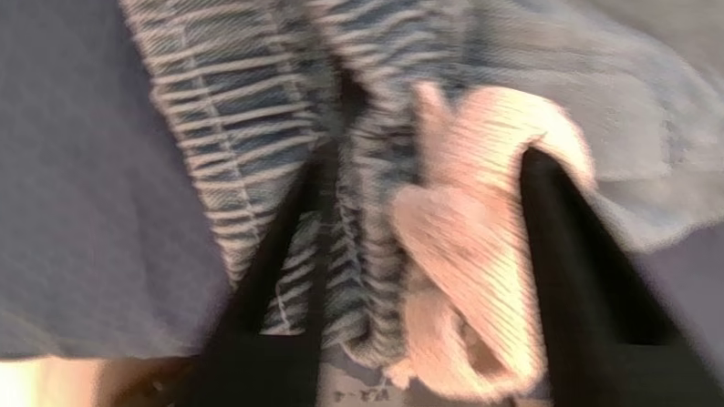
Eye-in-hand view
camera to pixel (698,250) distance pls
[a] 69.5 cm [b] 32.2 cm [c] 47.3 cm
[b] 32.2 cm

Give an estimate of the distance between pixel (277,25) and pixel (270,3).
0.7 cm

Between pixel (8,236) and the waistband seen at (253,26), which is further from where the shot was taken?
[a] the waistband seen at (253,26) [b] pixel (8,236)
[b] pixel (8,236)

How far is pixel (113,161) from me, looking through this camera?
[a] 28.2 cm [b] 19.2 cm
[b] 19.2 cm

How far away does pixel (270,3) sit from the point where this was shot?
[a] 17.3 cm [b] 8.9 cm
[a] 17.3 cm

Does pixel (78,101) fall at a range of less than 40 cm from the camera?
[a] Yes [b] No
[a] Yes

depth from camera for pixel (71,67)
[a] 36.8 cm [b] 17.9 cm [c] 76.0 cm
[b] 17.9 cm

